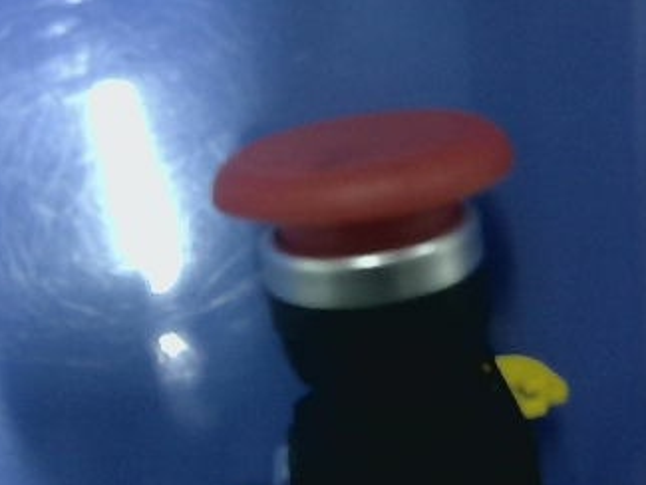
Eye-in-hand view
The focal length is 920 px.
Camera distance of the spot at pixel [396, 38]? It's roughly 134 millimeters from the lens.
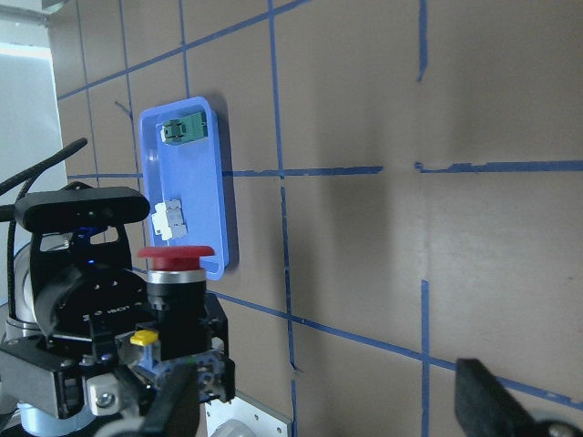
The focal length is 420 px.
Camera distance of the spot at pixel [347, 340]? It's roughly 620 millimeters from the lens.
